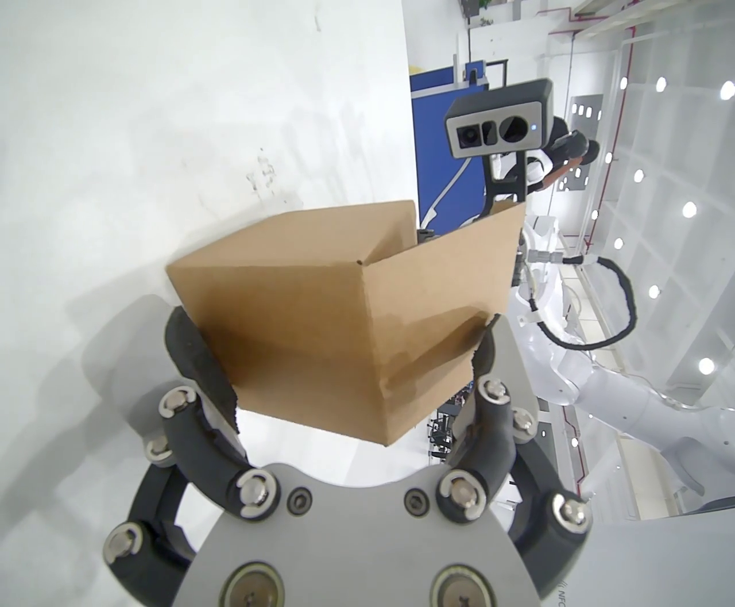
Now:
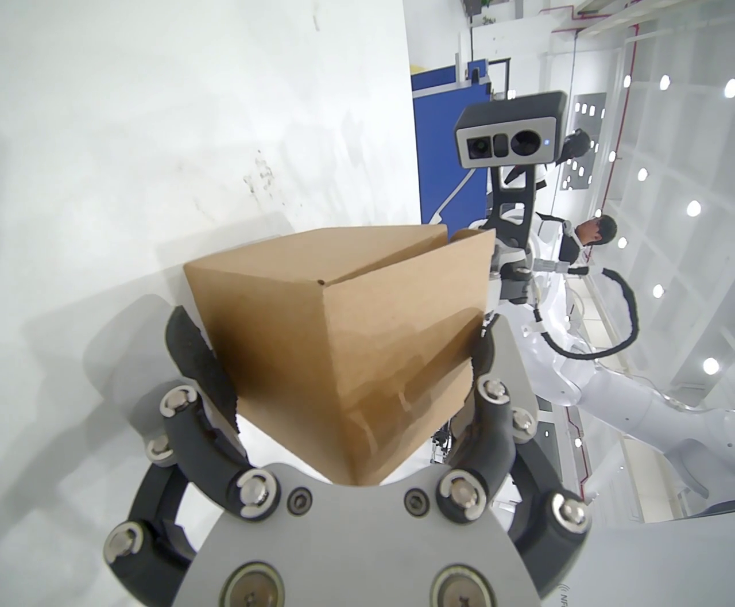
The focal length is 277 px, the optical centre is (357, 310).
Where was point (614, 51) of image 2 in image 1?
[611, 53]
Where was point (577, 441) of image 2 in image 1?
[574, 441]
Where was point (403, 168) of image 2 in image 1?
[402, 168]
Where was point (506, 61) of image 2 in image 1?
[504, 62]
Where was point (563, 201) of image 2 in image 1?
[560, 202]
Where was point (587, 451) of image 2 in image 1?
[584, 450]
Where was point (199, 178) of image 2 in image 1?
[203, 175]
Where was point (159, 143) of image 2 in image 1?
[165, 140]
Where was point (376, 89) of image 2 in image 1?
[376, 90]
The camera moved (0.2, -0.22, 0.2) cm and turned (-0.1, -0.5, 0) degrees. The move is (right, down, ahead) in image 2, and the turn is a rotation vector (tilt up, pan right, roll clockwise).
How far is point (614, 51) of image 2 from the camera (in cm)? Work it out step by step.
Match in image 1: (611, 53)
Lens distortion: too large to triangulate
Estimated depth ~ 489.4 cm
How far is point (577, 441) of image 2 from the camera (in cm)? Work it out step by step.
Match in image 1: (574, 441)
Lens distortion: too large to triangulate
Estimated depth ~ 540.0 cm
